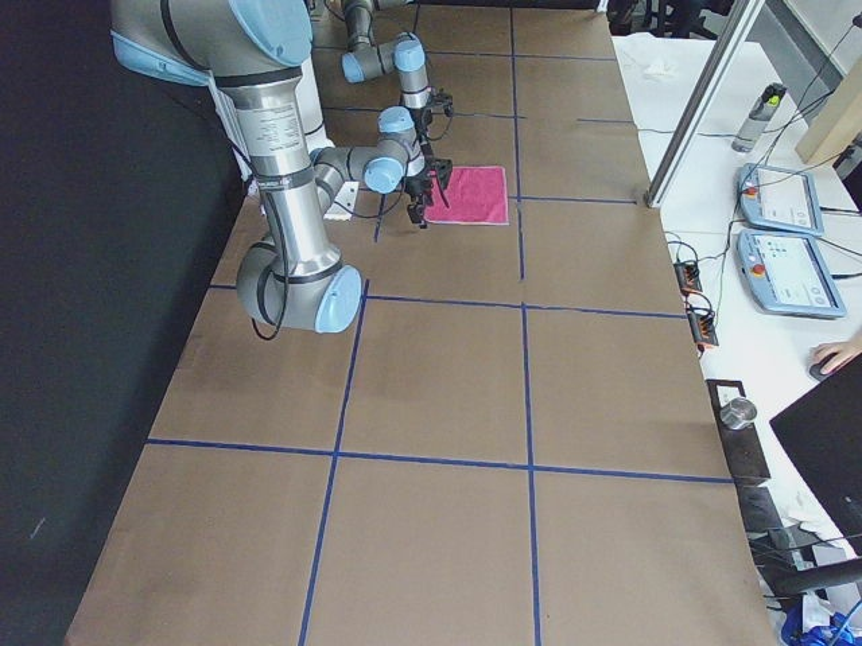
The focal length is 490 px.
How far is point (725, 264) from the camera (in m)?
1.451
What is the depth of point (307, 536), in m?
0.933
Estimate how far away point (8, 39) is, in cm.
70.3
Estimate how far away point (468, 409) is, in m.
1.078
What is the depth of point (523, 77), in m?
1.842
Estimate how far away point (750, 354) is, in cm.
127.5
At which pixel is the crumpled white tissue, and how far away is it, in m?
(659, 67), 2.039 m
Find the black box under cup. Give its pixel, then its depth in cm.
(745, 458), 105.3 cm
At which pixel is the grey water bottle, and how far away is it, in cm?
(767, 104), 162.6 cm
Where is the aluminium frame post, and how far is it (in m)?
(744, 20), 1.014 m
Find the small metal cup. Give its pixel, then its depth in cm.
(737, 413), 107.9 cm
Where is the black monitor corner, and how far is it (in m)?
(822, 431), 0.879 m
